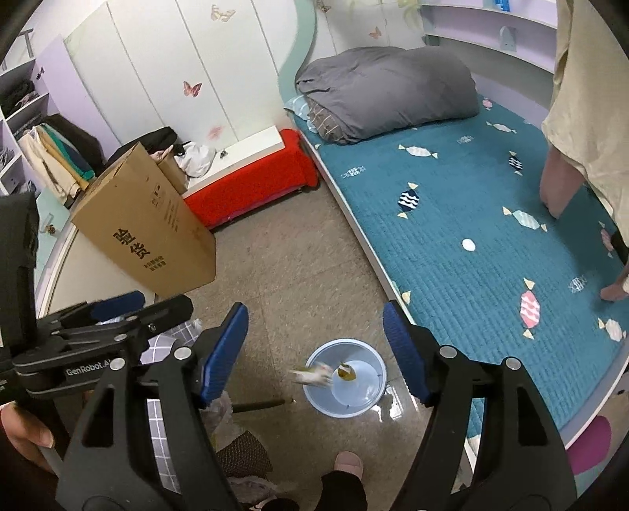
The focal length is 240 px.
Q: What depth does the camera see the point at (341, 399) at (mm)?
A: approx. 745 mm
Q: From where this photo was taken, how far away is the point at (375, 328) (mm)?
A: approx. 930 mm
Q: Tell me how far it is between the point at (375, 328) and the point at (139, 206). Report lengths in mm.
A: approx. 1144 mm
